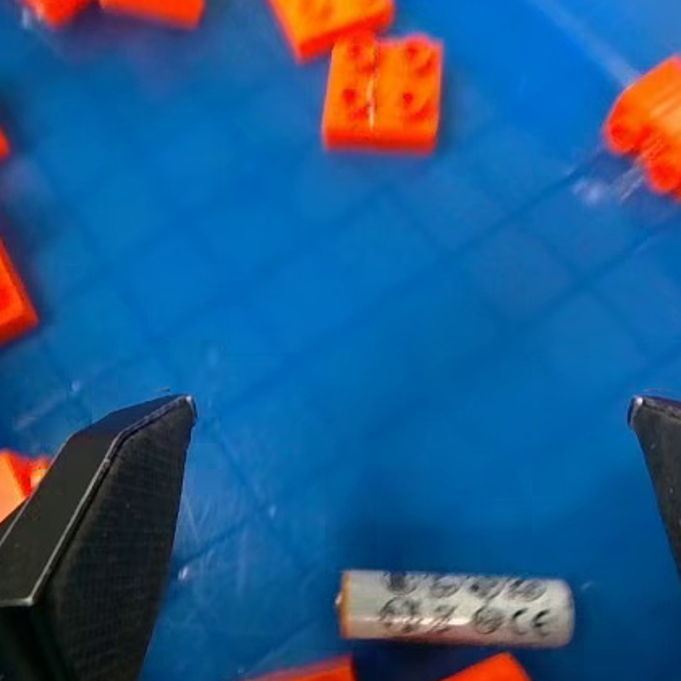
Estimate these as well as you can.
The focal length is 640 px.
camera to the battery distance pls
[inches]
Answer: 5.1 inches.
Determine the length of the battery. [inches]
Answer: 1.9 inches.
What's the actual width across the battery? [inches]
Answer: 0.5 inches.
